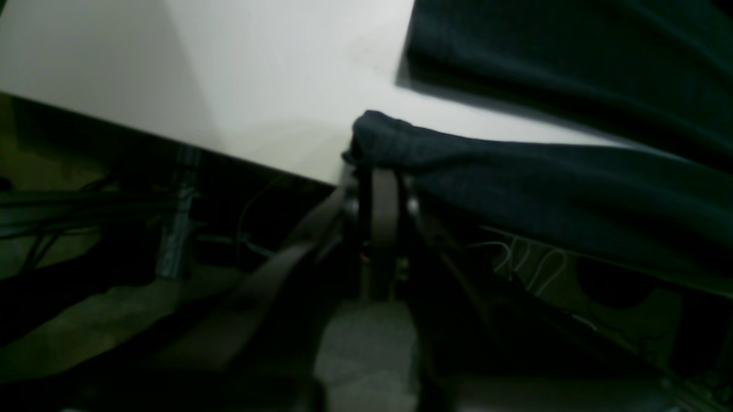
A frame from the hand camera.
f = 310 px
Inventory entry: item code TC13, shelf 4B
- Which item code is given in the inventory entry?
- The item code is TC13.
- Estimate depth: the cloth @ (x=572, y=183).
- Its depth is about 6.3 inches.
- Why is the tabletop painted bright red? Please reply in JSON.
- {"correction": "The tabletop is not red; it is white or pale."}
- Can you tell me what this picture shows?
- A dark piece of fabric lies on a pale tabletop and hangs by its edge, with a blurry black gripper in front and a dim floor with cables below.
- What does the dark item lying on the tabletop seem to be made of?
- It seems to be made of soft woven or knitted fabric.
- How far does the camera sit from the table @ (x=257, y=74)?
- Roughly 6.8 inches.
